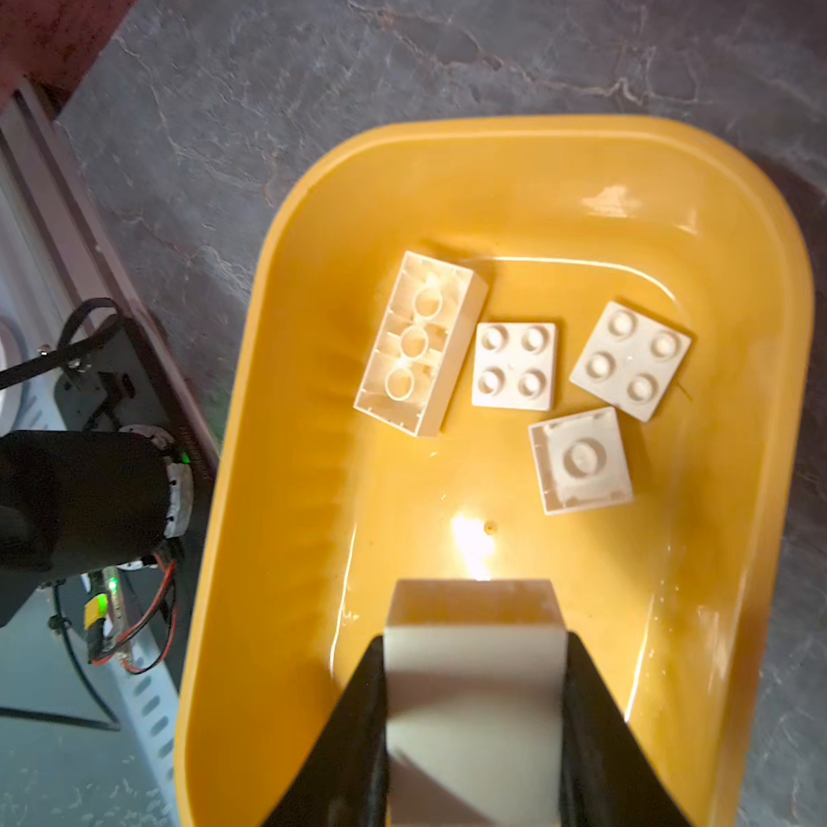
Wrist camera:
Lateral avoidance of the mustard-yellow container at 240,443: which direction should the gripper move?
right
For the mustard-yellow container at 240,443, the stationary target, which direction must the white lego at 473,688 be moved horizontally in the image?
left
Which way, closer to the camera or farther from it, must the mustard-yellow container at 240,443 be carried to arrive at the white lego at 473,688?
closer
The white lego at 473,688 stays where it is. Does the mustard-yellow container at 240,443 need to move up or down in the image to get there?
down
